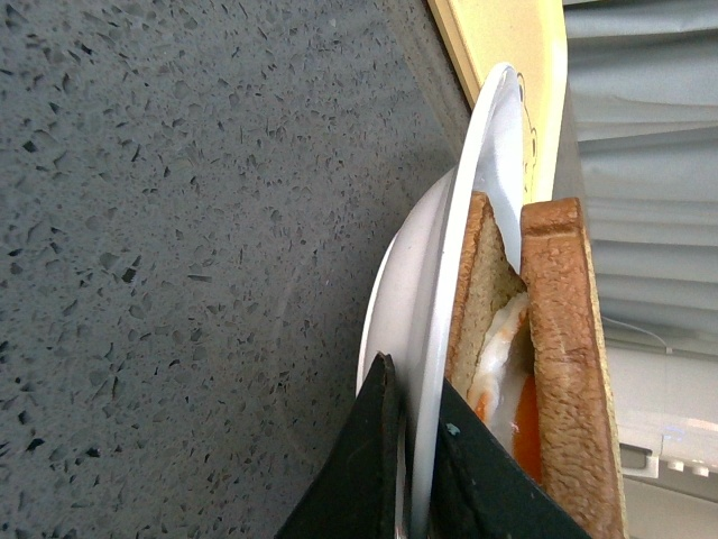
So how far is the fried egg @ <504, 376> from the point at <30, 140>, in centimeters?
Best guess: 12.0 cm.
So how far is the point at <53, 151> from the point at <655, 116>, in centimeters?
Best guess: 63.7 cm.
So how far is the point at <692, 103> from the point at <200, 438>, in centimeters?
Best guess: 62.1 cm.
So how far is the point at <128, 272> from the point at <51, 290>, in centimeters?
Best guess: 1.4 cm.
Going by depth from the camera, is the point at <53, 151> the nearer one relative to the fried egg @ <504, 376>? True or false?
true
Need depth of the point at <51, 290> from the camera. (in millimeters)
73 mm, roughly.
